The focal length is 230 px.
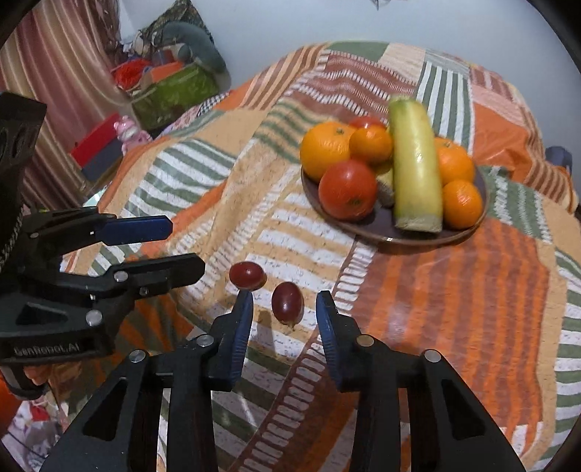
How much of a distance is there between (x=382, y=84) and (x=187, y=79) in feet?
4.297

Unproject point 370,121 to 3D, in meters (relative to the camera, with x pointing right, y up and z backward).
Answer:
(0.086, 0.122, -0.213)

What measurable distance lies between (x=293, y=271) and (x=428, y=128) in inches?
6.06

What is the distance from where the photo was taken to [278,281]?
0.531ft

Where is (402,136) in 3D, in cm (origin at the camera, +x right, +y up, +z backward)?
(8.5, 7.6, -14.7)

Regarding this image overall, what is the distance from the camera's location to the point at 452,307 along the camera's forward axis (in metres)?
0.119

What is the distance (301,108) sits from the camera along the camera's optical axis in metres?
0.286

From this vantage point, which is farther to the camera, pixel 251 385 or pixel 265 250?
pixel 265 250

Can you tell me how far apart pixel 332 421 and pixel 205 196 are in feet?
0.778

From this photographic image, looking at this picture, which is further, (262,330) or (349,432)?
(262,330)

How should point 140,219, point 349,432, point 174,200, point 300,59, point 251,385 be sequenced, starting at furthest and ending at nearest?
point 300,59, point 174,200, point 140,219, point 251,385, point 349,432

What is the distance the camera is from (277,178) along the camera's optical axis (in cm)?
24.3

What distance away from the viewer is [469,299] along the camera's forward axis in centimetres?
11.9

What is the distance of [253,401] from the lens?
4.22 inches

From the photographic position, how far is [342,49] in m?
0.336

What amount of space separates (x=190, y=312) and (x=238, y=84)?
1.602 meters

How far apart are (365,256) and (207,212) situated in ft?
0.533

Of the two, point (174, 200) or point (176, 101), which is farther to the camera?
point (176, 101)

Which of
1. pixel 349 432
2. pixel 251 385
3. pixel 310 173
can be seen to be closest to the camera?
pixel 349 432

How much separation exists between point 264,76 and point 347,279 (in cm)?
43.3

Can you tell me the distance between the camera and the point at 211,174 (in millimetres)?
274

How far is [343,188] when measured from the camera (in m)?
0.152

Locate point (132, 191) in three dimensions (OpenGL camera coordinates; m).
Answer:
(-0.221, 0.064, -0.263)
